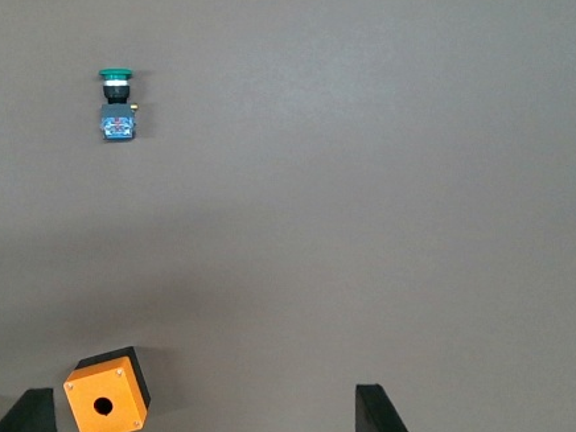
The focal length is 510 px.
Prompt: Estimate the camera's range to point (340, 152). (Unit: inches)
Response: The camera is 24.3 inches from point (340, 152).

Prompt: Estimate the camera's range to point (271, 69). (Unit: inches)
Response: The camera is 23.4 inches from point (271, 69).

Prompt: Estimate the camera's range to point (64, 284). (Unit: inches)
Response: The camera is 23.8 inches from point (64, 284).

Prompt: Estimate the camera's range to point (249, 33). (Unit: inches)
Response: The camera is 23.0 inches from point (249, 33).

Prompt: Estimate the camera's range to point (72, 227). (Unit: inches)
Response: The camera is 23.4 inches from point (72, 227).

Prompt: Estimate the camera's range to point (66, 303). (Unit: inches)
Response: The camera is 23.9 inches from point (66, 303).

